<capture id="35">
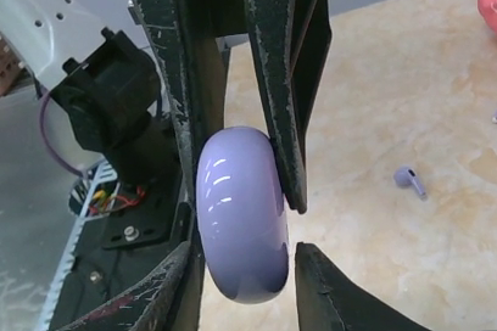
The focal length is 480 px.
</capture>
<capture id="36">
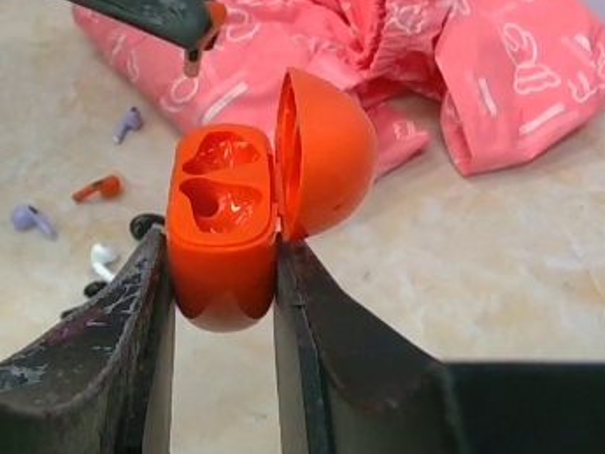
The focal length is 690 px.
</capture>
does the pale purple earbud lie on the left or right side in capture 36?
left
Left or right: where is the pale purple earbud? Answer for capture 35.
right
